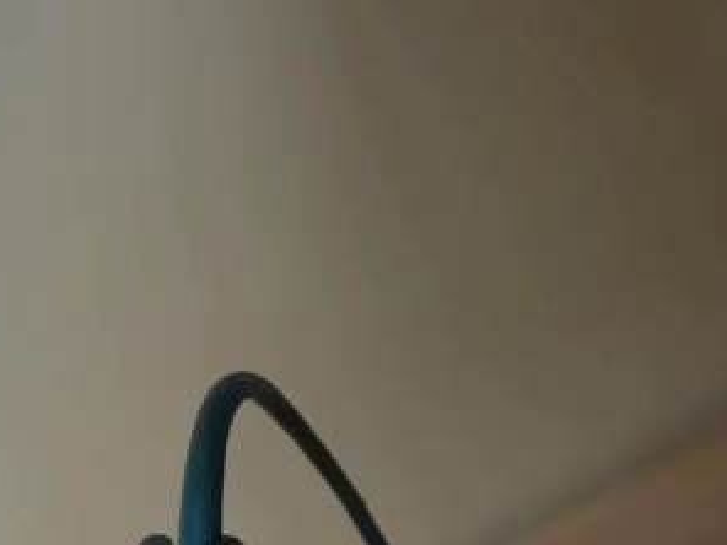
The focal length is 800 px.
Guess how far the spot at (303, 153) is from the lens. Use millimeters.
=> 526 mm.
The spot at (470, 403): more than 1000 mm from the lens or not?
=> Nope.
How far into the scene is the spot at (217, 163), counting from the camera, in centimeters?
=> 52.2 cm.
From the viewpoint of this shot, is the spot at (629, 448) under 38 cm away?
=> Nope.
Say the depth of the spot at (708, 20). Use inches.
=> 20.4 in.
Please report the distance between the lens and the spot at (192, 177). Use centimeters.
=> 52.4 cm.
